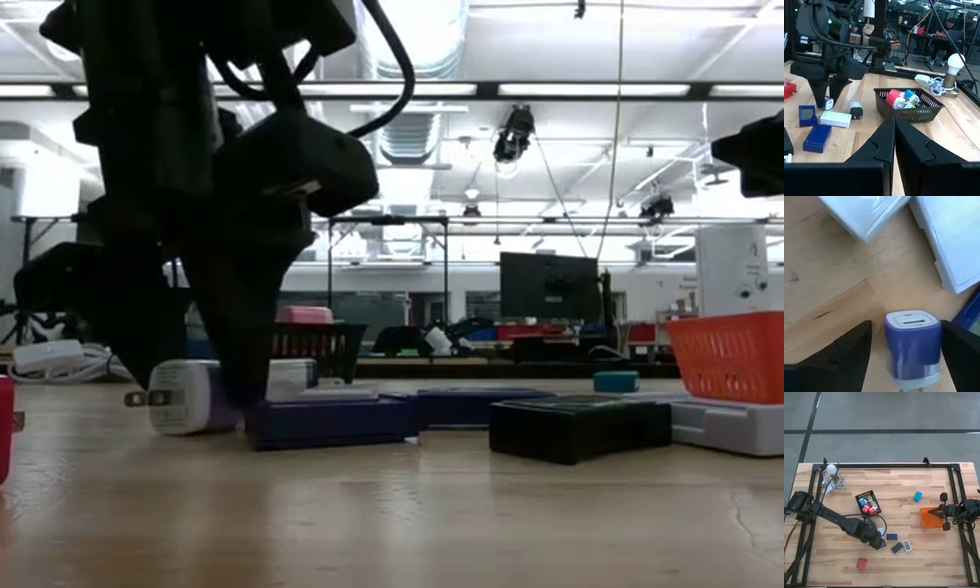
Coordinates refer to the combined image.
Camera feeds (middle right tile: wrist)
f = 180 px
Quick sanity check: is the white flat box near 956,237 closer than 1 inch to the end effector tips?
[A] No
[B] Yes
[A]
